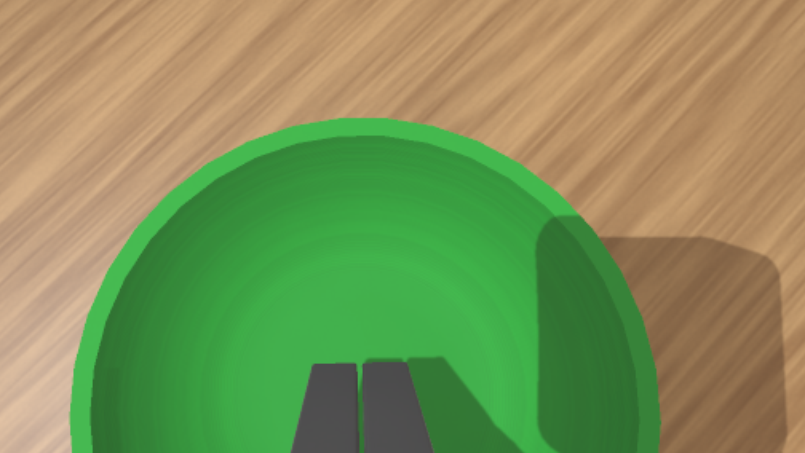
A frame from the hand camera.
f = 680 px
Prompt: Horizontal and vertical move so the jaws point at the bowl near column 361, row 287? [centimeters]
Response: Right by 0.1 centimeters, then up by 0.6 centimeters.

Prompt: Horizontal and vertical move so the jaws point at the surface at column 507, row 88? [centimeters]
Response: Right by 3.0 centimeters, then up by 3.7 centimeters.

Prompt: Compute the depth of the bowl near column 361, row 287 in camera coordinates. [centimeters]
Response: 12.4 centimeters.

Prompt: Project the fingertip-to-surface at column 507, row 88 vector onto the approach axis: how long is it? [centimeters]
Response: 5.3 centimeters.

